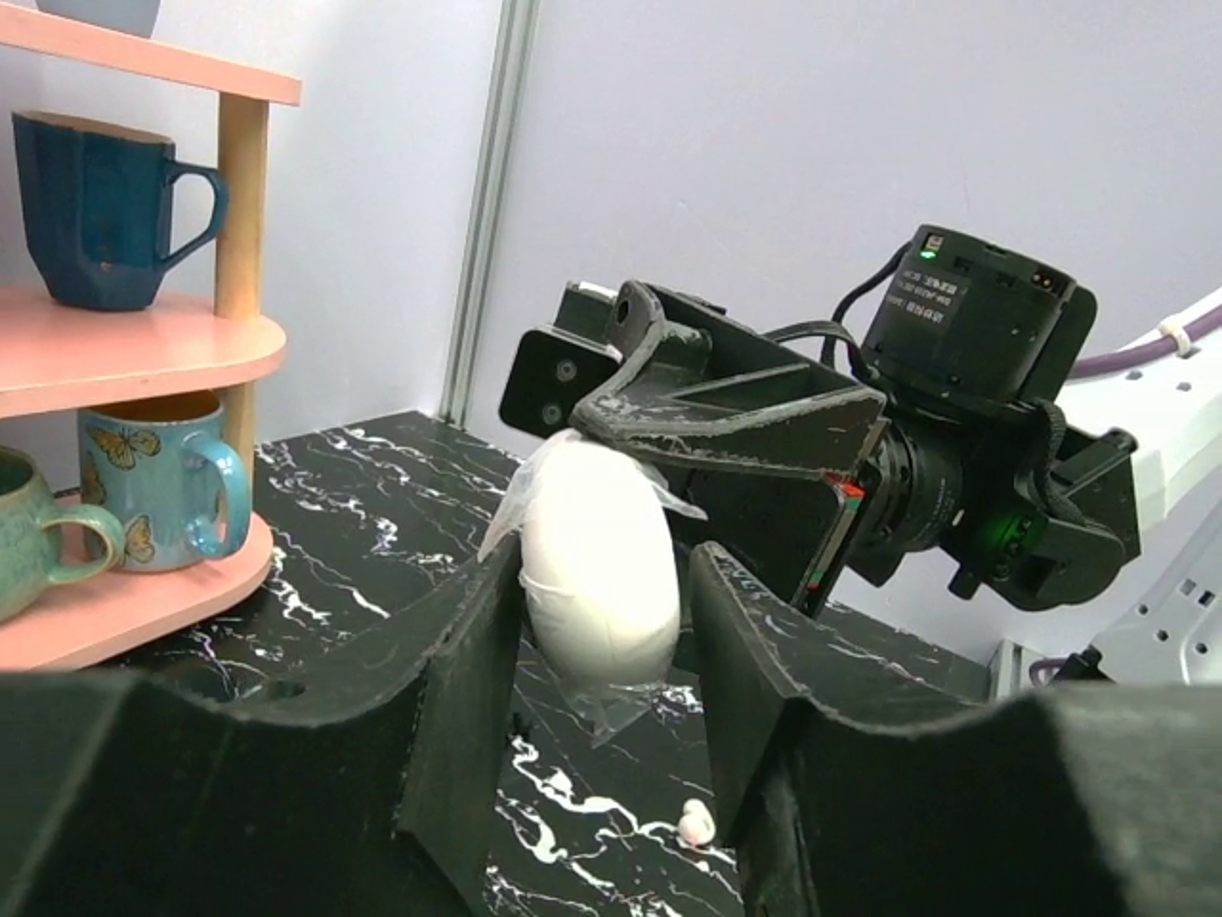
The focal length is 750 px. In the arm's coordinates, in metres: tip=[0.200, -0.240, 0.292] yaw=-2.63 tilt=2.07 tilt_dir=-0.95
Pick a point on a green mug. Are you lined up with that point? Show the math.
Green mug: at (31, 516)
Spot straight below the gripper: (604, 562)
Gap right in the image ≈ -0.303 m
Gap up in the image ≈ 0.254 m
Image right, in the arm's axes = (cos(yaw), sin(yaw)) = (cos(-2.63), sin(-2.63)) = (-0.872, -0.490)
Image up, in the arm's axes = (-sin(yaw), cos(yaw)) = (0.490, -0.872)
Move = gap right · image right + gap up · image up = -0.303 · (-0.872, -0.490) + 0.254 · (0.490, -0.872) = (0.389, -0.073) m
Goal = tip + move = (0.200, -0.240) + (0.389, -0.073) = (0.589, -0.313) m
Distance to move = √(0.389² + (-0.073)²) = 0.396 m
Lined up (within 0.02 m)? 0.396 ≥ 0.02, so no
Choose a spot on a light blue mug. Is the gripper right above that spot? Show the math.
Light blue mug: at (159, 467)
Spot straight below the gripper: (604, 562)
Gap right in the image ≈ -0.265 m
Gap up in the image ≈ 0.315 m
Image right, in the arm's axes = (cos(yaw), sin(yaw)) = (cos(-2.63), sin(-2.63)) = (-0.872, -0.490)
Image up, in the arm's axes = (-sin(yaw), cos(yaw)) = (0.490, -0.872)
Move = gap right · image right + gap up · image up = -0.265 · (-0.872, -0.490) + 0.315 · (0.490, -0.872) = (0.385, -0.145) m
Goal = tip + move = (0.200, -0.240) + (0.385, -0.145) = (0.585, -0.385) m
Distance to move = √(0.385² + (-0.145)²) = 0.411 m
Lined up (within 0.02 m)? 0.411 ≥ 0.02, so no
